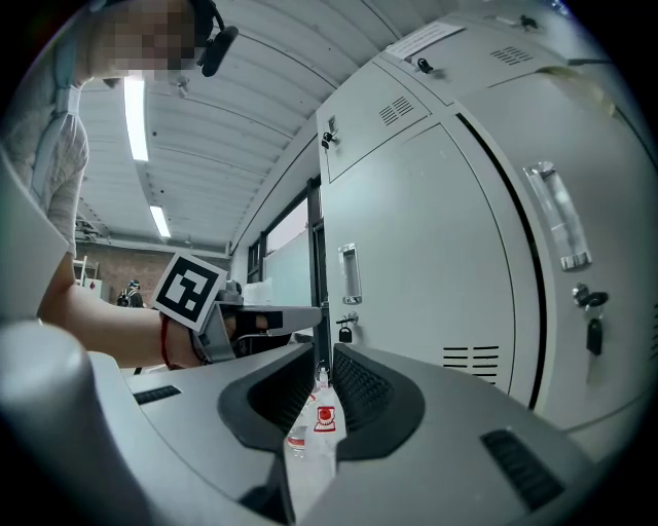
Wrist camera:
Looking at this photo, what's the depth of the spot at [258, 175] (inches)? Format: JSON
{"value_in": 72.2}

Compare the depth of the spot at [465, 330] and the spot at [242, 203]. Which is farther? Format: JSON
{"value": "spot at [242, 203]"}

How far back from the lens is the spot at [204, 213] (inches)? Format: JSON
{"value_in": 91.7}

Let me know the depth of the spot at [439, 283]. (in inches) Format: JSON
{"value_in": 6.6}

From the camera's viewpoint, is the spot at [403, 336] closer in than the spot at [440, 345]? Format: JSON
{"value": false}

If you measured straight from the spot at [439, 283] to the spot at [440, 345] with a ruler, what would you get (inches)? Format: JSON
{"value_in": 3.1}

distance the spot at [242, 203] and the spot at [403, 336]
(in inches) Format: JSON
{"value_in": 114.1}

